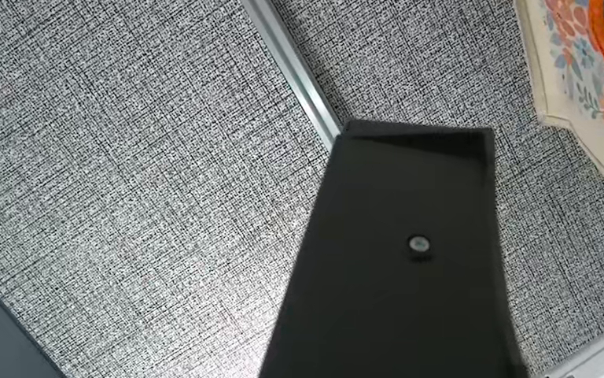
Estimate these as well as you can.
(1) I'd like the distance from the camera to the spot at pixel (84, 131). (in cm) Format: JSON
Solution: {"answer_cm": 78.5}
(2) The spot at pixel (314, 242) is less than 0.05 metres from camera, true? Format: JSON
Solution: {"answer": false}
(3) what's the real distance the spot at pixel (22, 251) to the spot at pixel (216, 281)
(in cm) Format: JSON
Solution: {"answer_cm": 28.0}
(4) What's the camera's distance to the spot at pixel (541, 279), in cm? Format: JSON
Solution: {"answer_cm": 80.2}
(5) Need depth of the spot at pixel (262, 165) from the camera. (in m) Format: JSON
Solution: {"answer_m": 0.782}
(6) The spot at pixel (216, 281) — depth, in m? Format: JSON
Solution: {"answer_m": 0.836}
